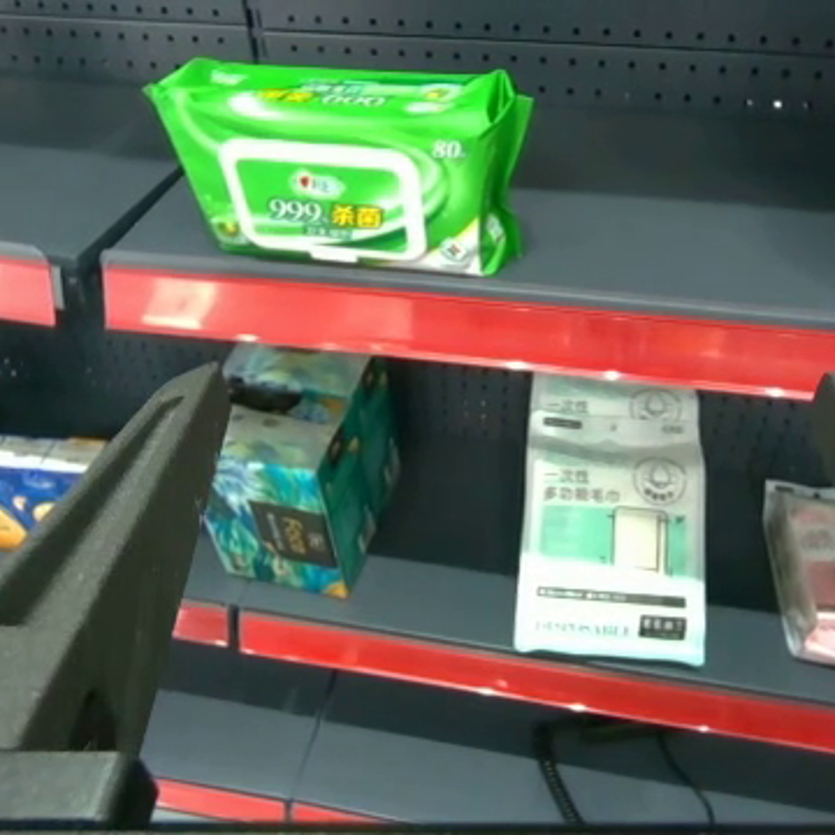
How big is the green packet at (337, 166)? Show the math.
True size ≈ 17.8 cm
Opposite edges: (181, 159), (510, 174)
Size in pixels = √((510 − 181)² + (174 − 159)²) = 329 px
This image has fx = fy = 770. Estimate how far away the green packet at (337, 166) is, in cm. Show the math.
Depth = focal length × true size ÷ size in pixels = 770 × 17.8 ÷ 329 = 41.7 cm
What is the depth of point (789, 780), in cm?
91.8
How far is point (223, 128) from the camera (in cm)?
39.7
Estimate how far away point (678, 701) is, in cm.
66.1
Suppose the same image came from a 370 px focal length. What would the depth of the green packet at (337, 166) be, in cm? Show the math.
Depth = focal length × true size ÷ size in pixels = 370 × 17.8 ÷ 329 = 20.0 cm
